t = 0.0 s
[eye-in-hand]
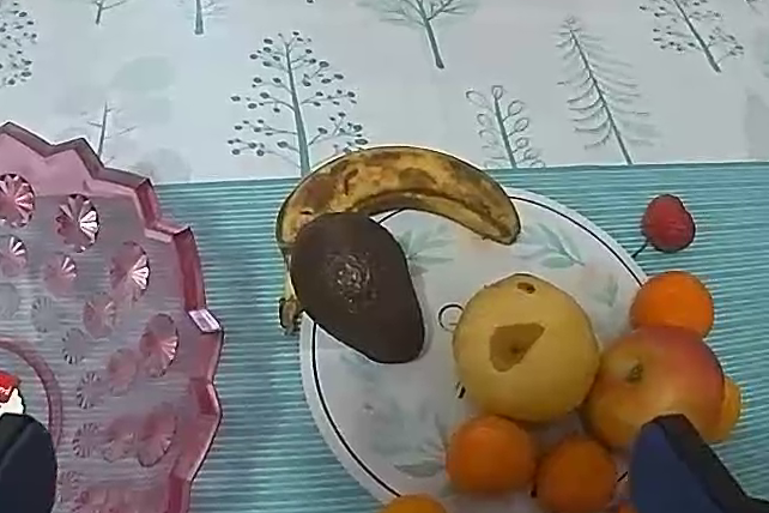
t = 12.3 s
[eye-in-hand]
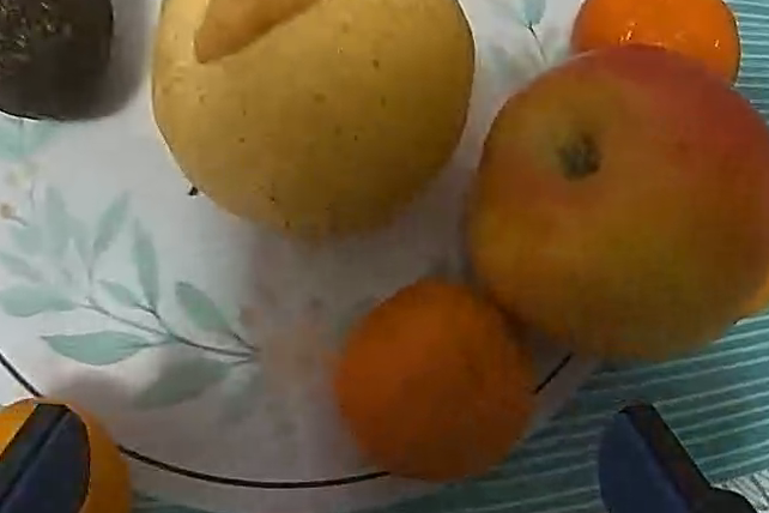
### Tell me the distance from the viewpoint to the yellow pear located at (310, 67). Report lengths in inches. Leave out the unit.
5.0

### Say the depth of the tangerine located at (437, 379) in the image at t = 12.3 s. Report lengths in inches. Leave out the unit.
5.2

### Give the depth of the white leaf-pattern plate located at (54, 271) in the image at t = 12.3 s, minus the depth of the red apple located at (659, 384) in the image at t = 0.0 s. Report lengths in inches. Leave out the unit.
-5.6

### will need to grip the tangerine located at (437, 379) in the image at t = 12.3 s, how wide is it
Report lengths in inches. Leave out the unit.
1.5

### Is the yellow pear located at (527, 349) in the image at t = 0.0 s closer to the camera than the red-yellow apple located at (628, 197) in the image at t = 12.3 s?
No

